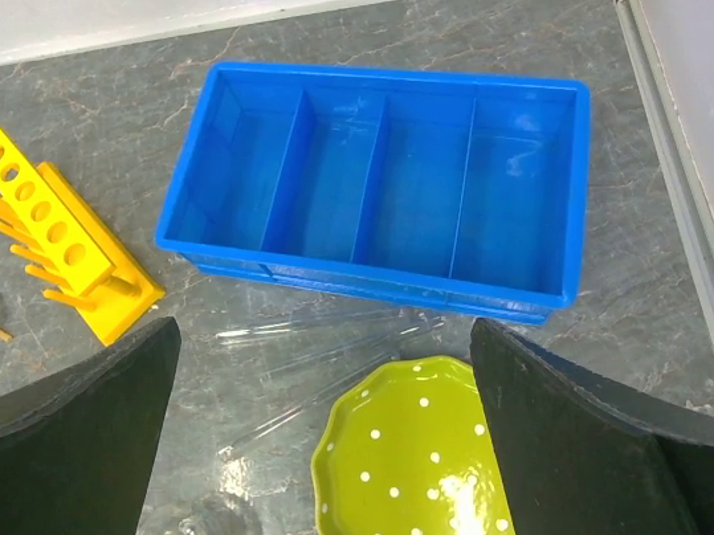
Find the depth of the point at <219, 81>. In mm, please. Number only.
494
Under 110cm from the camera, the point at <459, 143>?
Yep.
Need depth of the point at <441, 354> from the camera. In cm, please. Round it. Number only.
46
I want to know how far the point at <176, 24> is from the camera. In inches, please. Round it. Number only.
25
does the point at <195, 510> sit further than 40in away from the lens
Nope.
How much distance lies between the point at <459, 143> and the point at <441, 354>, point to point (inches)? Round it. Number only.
8
